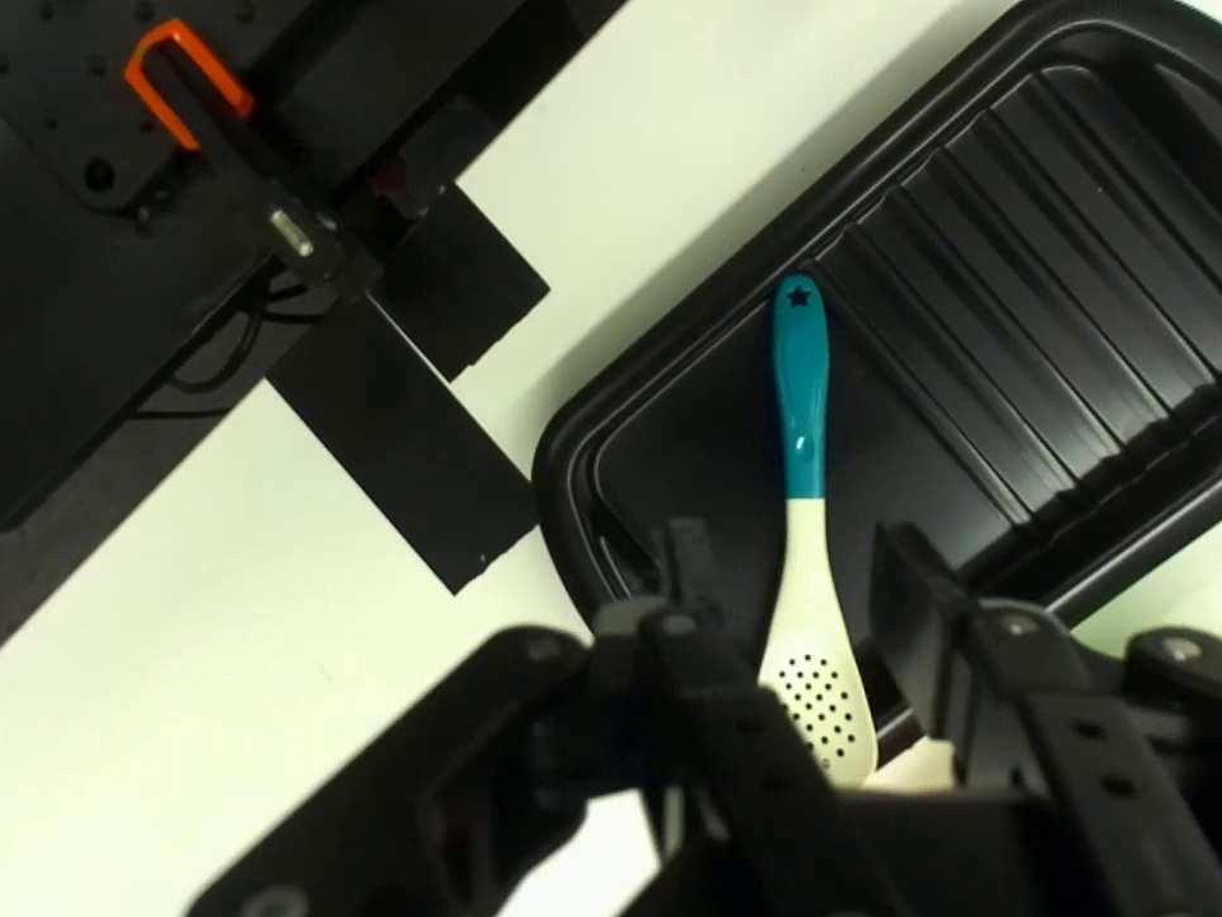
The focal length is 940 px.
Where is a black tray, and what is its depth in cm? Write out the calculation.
Pixel: (1089, 244)
Opposite edges: (805, 195), (1140, 575)
Span in the image = sqrt((1140 - 805)**2 + (575 - 195)**2) = 507 px
Physical span ~ 15.4 cm
Depth = focal length * physical span / span in the image = 940 * 15.4 / 507 = 28.6 cm
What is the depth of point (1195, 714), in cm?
11.5
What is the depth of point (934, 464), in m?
0.310
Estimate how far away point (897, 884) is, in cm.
8.3
